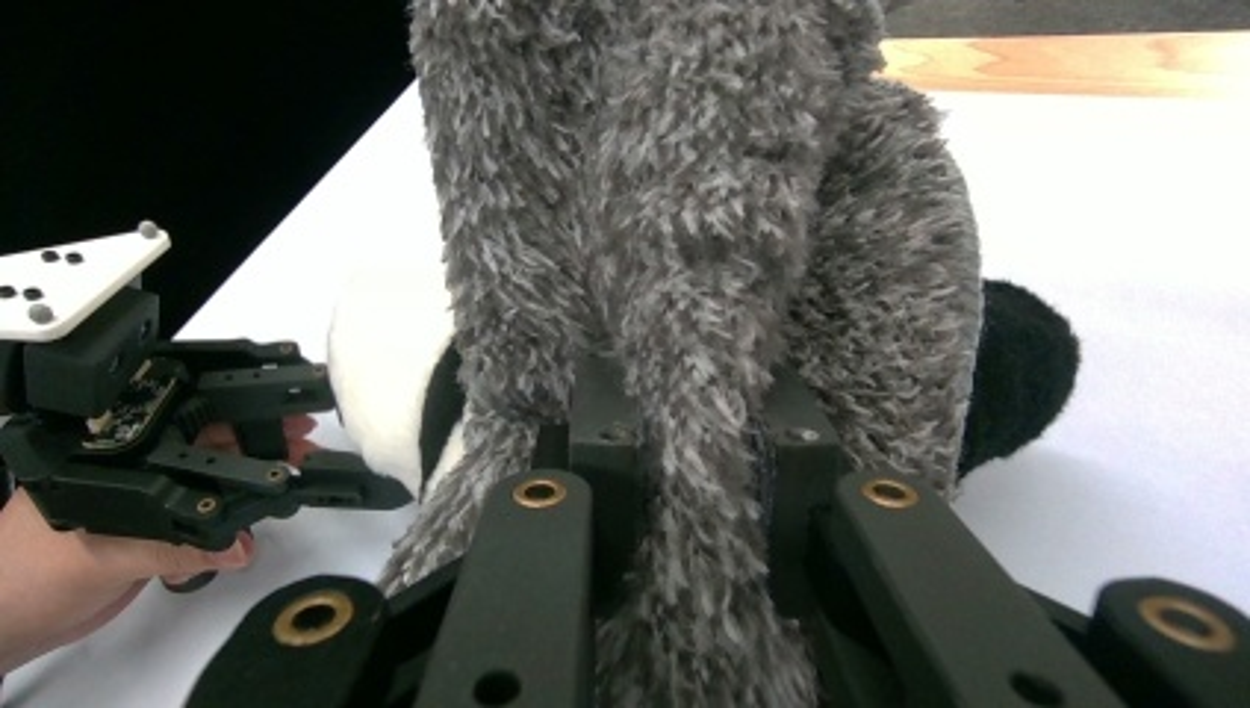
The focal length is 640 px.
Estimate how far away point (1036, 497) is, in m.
0.20
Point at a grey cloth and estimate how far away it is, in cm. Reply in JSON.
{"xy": [694, 222], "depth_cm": 8.3}
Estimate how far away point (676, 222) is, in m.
0.08
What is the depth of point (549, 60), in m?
0.09
